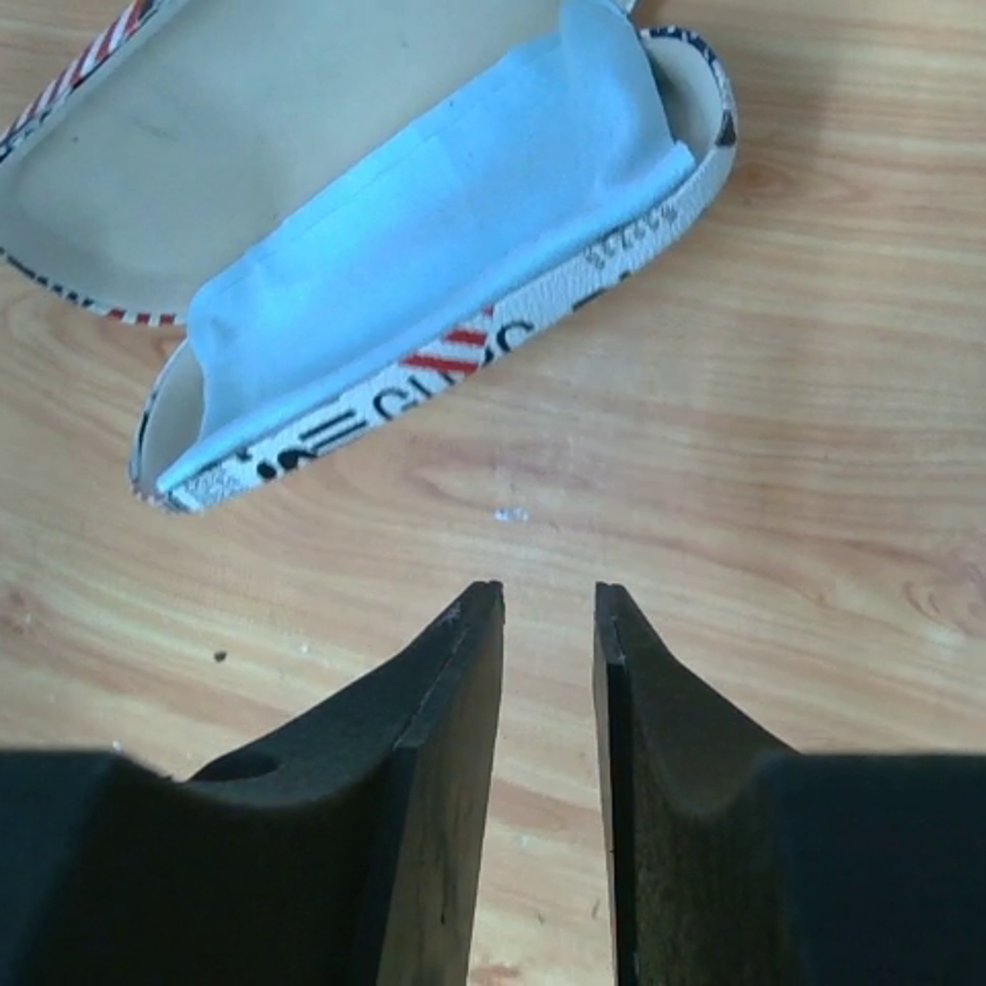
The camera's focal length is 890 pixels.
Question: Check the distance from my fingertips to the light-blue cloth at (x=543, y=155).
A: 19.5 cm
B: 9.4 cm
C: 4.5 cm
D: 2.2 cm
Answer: B

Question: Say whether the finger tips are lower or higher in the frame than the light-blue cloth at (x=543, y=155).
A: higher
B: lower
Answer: B

